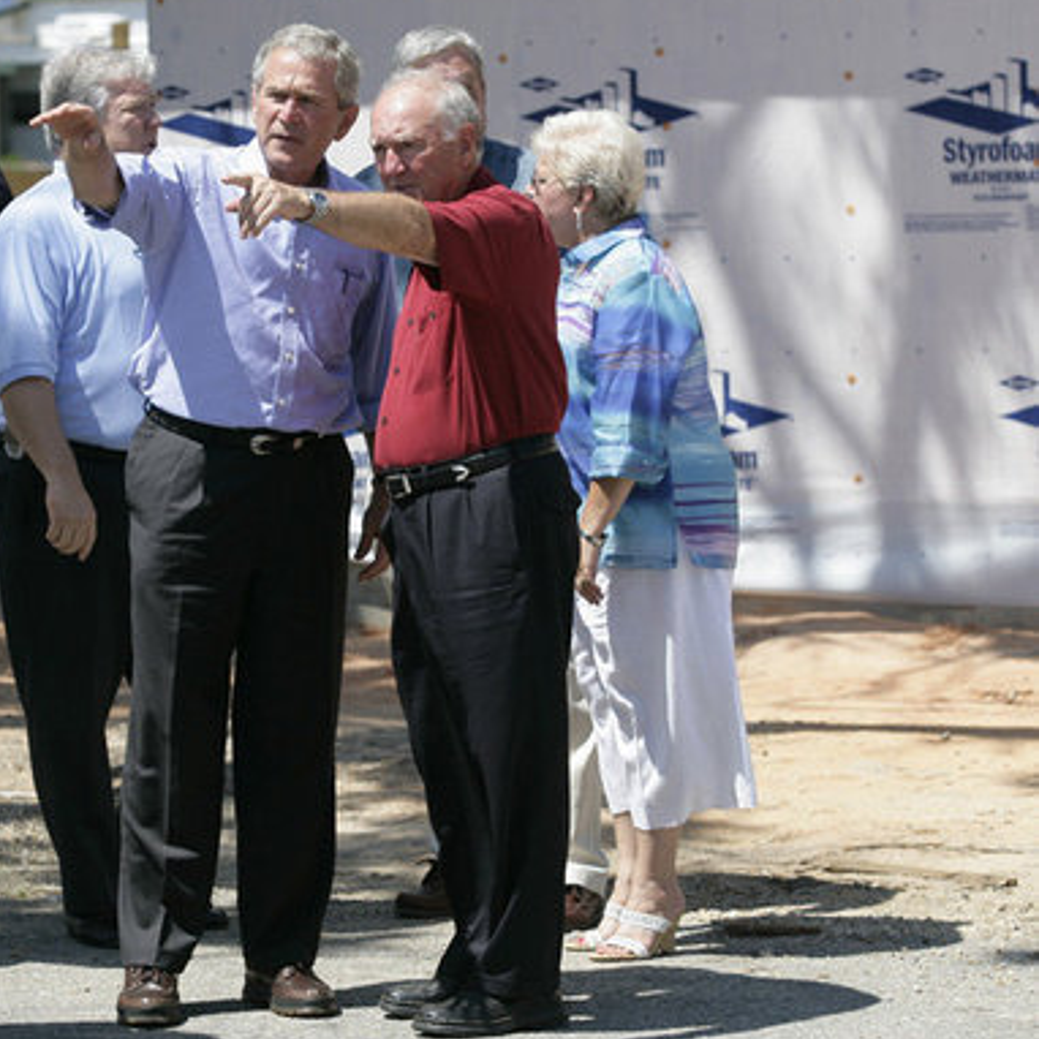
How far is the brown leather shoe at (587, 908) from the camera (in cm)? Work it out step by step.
Edge pixels: (576, 885), (576, 931)
True size parallel to the image plane ≈ 11.9 cm
Size in pixels = 931 − 885 = 46 px
Focal length ≈ 5060 px
Depth = focal length × true size ÷ size in pixels = 5060 × 11.9 ÷ 46 = 1309.0 cm
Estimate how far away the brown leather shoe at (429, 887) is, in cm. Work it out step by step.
Edge pixels: (435, 857), (435, 920)
True size parallel to the image plane ≈ 16.5 cm
Size in pixels = 920 − 857 = 63 px
Depth = focal length × true size ÷ size in pixels = 5060 × 16.5 ÷ 63 = 1325.2 cm
